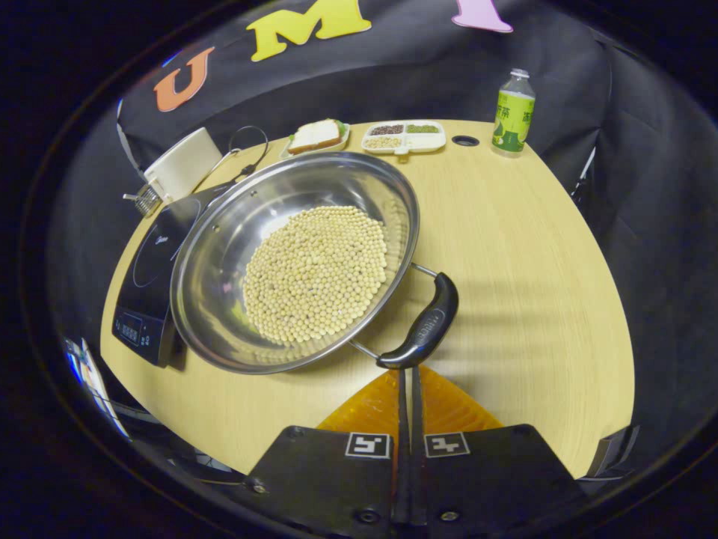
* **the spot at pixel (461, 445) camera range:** 53 mm
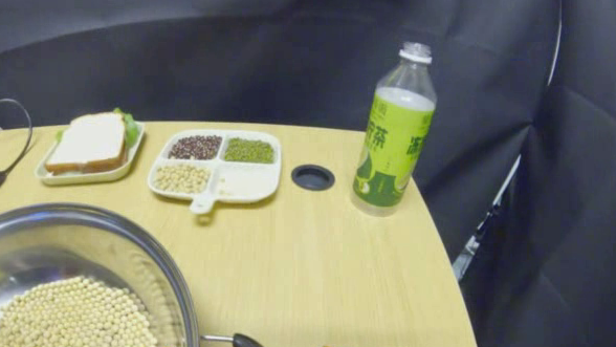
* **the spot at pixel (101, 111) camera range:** 622 mm
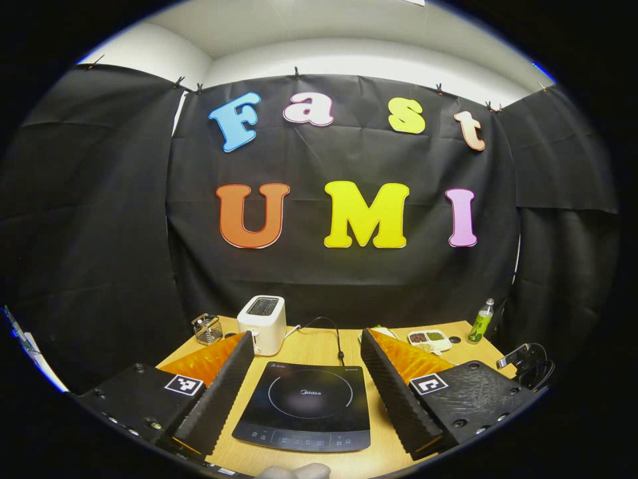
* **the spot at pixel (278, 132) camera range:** 762 mm
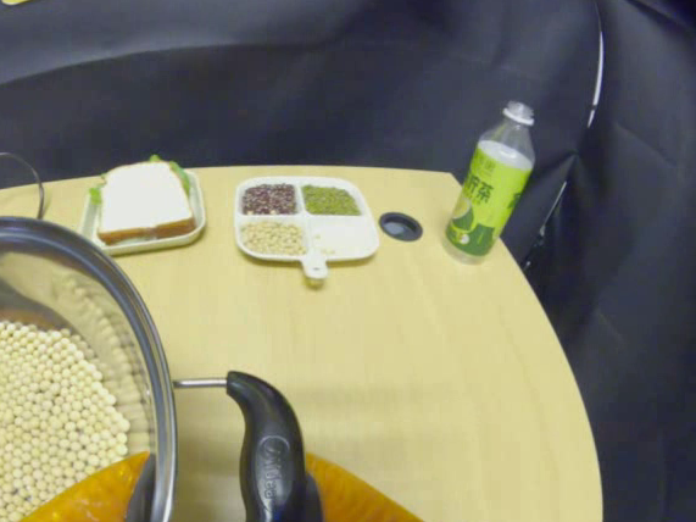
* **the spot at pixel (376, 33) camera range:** 558 mm
